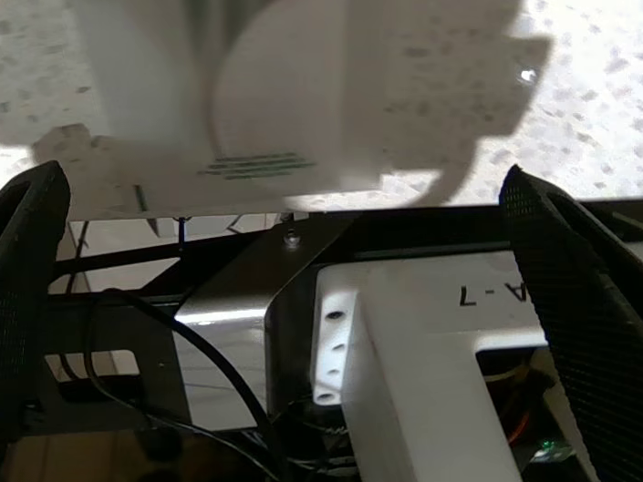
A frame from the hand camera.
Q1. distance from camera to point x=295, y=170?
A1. Depth: 17.2 cm.

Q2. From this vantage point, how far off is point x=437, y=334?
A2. The depth is 31.3 cm.

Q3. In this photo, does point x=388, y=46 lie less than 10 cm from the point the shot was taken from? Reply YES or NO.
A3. NO

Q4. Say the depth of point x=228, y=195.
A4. Around 17.1 cm.

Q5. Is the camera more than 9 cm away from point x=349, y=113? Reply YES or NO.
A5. YES

